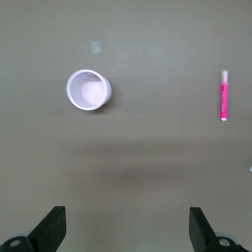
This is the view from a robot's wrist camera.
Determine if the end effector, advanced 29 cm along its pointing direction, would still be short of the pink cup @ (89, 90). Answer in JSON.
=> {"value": true}
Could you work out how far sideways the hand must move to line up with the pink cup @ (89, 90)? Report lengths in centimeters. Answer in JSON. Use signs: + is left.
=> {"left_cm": 12.8}
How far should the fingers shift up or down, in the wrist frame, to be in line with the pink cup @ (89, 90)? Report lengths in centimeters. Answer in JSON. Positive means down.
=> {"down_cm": -13.9}
